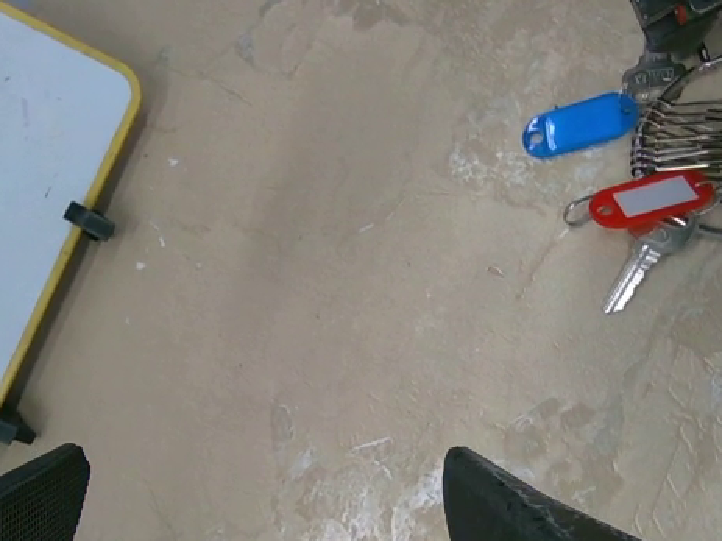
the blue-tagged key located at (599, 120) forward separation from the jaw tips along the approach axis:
18.5 centimeters
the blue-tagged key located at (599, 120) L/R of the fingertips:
right
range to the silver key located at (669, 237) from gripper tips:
21.5 centimeters
